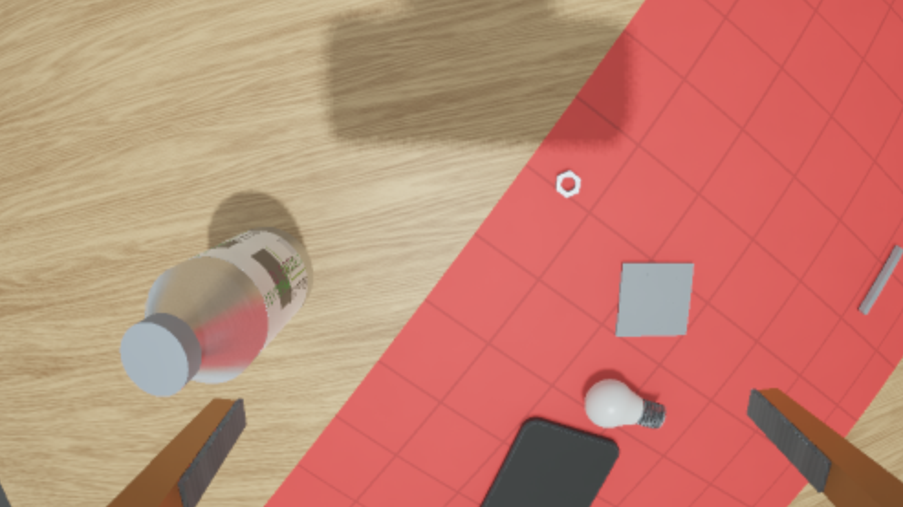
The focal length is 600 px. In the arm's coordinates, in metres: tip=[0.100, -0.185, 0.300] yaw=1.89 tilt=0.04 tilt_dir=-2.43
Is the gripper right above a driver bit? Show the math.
Driver bit: at (880, 280)
Spot straight below the gripper: (476, 228)
Error right in the image ≈ 0.276 m
Error up in the image ≈ -0.040 m
Image right, in the arm's axes = (cos(yaw), sin(yaw)) = (cos(1.89), sin(1.89)) = (-0.314, 0.949)
Image up, in the arm's axes = (-sin(yaw), cos(yaw)) = (-0.949, -0.314)
Move = error right · image right + error up · image up = 0.276 · (-0.314, 0.949) + (-0.040) · (-0.949, -0.314) = (-0.049, 0.274) m
Target = tip + move = (0.100, -0.185) + (-0.049, 0.274) = (0.051, 0.089) m
Distance to move = √((-0.049)² + 0.274²) = 0.278 m
Lined up (within 0.02 m)? 0.278 ≥ 0.02, so no
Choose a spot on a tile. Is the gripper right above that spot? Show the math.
Tile: at (654, 299)
Spot straight below the gripper: (476, 228)
Error right in the image ≈ 0.106 m
Error up in the image ≈ -0.042 m
Image right, in the arm's axes = (cos(yaw), sin(yaw)) = (cos(1.89), sin(1.89)) = (-0.314, 0.949)
Image up, in the arm's axes = (-sin(yaw), cos(yaw)) = (-0.949, -0.314)
Move = error right · image right + error up · image up = 0.106 · (-0.314, 0.949) + (-0.042) · (-0.949, -0.314) = (0.007, 0.114) m
Target = tip + move = (0.100, -0.185) + (0.007, 0.114) = (0.107, -0.071) m
Distance to move = √(0.007² + 0.114²) = 0.114 m
Lined up (within 0.02 m)? 0.114 ≥ 0.02, so no
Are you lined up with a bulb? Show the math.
Bulb: at (621, 407)
Spot straight below the gripper: (476, 228)
Error right in the image ≈ 0.083 m
Error up in the image ≈ -0.101 m
Image right, in the arm's axes = (cos(yaw), sin(yaw)) = (cos(1.89), sin(1.89)) = (-0.314, 0.949)
Image up, in the arm's axes = (-sin(yaw), cos(yaw)) = (-0.949, -0.314)
Move = error right · image right + error up · image up = 0.083 · (-0.314, 0.949) + (-0.101) · (-0.949, -0.314) = (0.070, 0.110) m
Target = tip + move = (0.100, -0.185) + (0.070, 0.110) = (0.170, -0.075) m
Distance to move = √(0.070² + 0.110²) = 0.130 m
Lined up (within 0.02 m)? 0.130 ≥ 0.02, so no
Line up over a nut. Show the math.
Nut: at (576, 183)
Spot straight below the gripper: (476, 228)
Error right in the image ≈ 0.055 m
Error up in the image ≈ 0.026 m
Image right, in the arm's axes = (cos(yaw), sin(yaw)) = (cos(1.89), sin(1.89)) = (-0.314, 0.949)
Image up, in the arm's axes = (-sin(yaw), cos(yaw)) = (-0.949, -0.314)
Move = error right · image right + error up · image up = 0.055 · (-0.314, 0.949) + 0.026 · (-0.949, -0.314) = (-0.042, 0.044) m
Target = tip + move = (0.100, -0.185) + (-0.042, 0.044) = (0.058, -0.141) m
Distance to move = √((-0.042)² + 0.044²) = 0.061 m
Lined up to begin with (within 0.02 m)? 0.061 ≥ 0.02, so no
